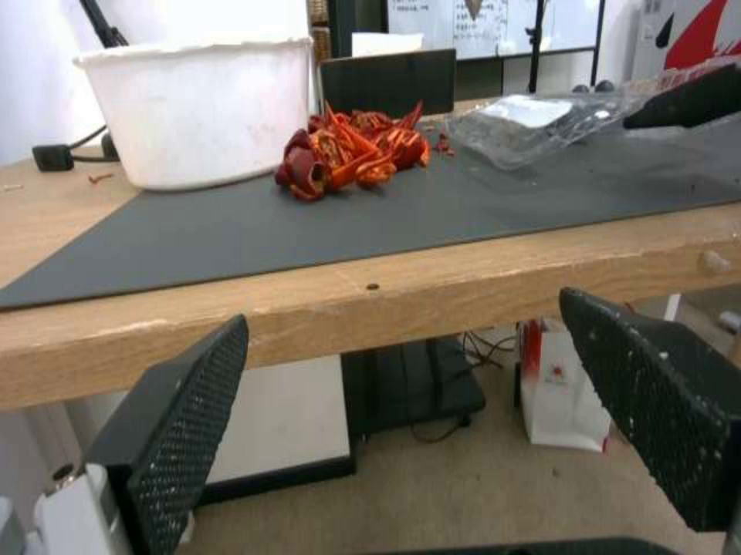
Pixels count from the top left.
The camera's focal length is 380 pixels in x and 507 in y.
What's the span of the container at pixel (204, 114) along its longest direction?
[A] 4.7 in
[B] 7.3 in
[B] 7.3 in
